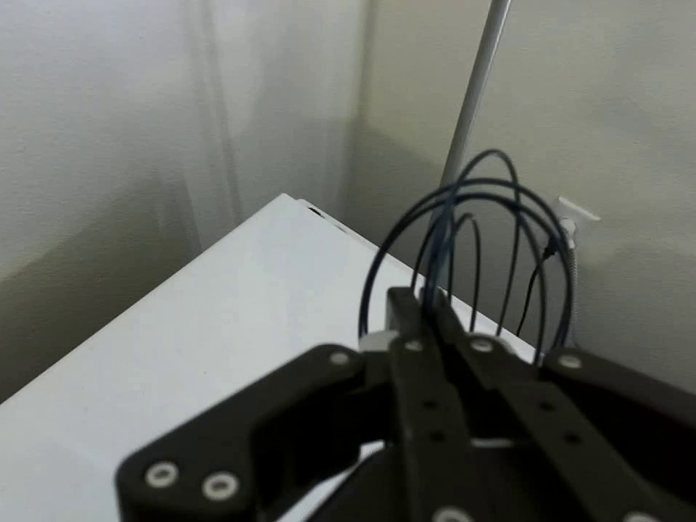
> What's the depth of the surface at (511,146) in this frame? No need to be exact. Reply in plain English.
The range from the camera to the surface at (511,146) is 86 centimeters.
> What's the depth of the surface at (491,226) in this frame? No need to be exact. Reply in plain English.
The range from the camera to the surface at (491,226) is 99 centimeters.
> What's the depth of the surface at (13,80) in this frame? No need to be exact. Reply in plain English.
The range from the camera to the surface at (13,80) is 50 centimeters.
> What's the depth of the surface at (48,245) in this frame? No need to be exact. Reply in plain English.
The range from the camera to the surface at (48,245) is 64 centimeters.
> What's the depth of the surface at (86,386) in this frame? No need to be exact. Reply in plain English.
The range from the camera to the surface at (86,386) is 44 centimeters.
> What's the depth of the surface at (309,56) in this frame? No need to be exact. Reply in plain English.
The range from the camera to the surface at (309,56) is 84 centimeters.
